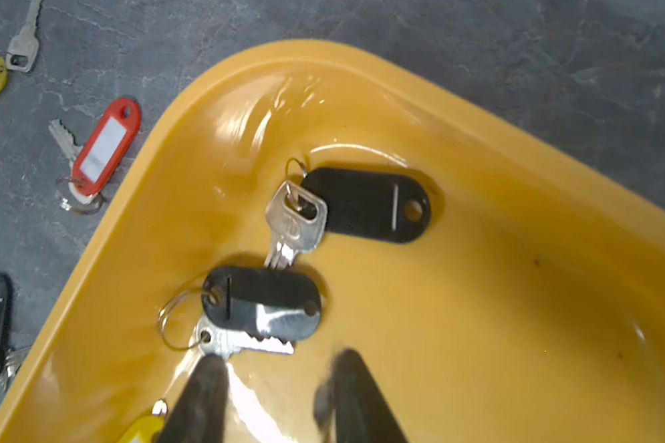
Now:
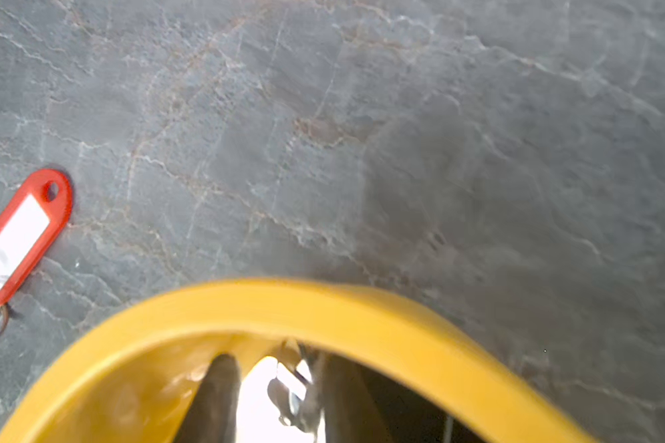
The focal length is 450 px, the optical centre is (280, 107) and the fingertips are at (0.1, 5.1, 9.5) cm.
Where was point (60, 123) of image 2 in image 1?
[128, 68]
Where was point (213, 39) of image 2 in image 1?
out of view
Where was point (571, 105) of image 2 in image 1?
out of view
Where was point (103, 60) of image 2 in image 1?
[154, 21]
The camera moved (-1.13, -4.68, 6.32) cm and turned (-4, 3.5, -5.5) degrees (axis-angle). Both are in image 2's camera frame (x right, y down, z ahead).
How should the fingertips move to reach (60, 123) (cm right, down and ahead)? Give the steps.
Same point in image 1: (128, 68)
Lens distortion: small
Without the rotation = (128, 68) rotated by (4, -3.5, 5.5) degrees = (101, 19)
Disparity in y = 19 - 123 = -104 px
Pixels from centre = 19 - 107 = -88 px
Depth = (focal length * move down - pixels from centre * move ahead) / disparity = (450 * (-4.68) - (-88) * 6.32) / (-104) = (-2106 - (-556.16)) / (-104) = -1549.84 / (-104) = 14.9 cm
Right of the camera = (x - centre x) * depth / focal length = (60 - 280) * 14.9 / 450 = -7.3 cm
Down from the camera = (y - centre y) * depth / focal length = (123 - 107) * 14.9 / 450 = 0.5 cm
From the fingertips = (right, down, depth) - fingertips = (-7.3, 0.5, 14.9) - (0.1, 5.1, 9.5) = (-7.4, -4.6, 5.4) cm
Between the fingers? no
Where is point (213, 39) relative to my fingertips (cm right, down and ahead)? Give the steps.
Same point in image 1: out of view, so can't triangulate
Depth by eye ~ 14.0 cm
Right of the camera = (x - centre x) * depth / focal length = (213 - 280) * 14.0 / 450 = -2.1 cm
Down from the camera = (y - centre y) * depth / focal length = (39 - 107) * 14.0 / 450 = -2.1 cm
From the fingertips = (right, down, depth) - fingertips = (-2.1, -2.1, 14.0) - (0.1, 5.1, 9.5) = (-2.2, -7.2, 4.5) cm
Between the fingers? no
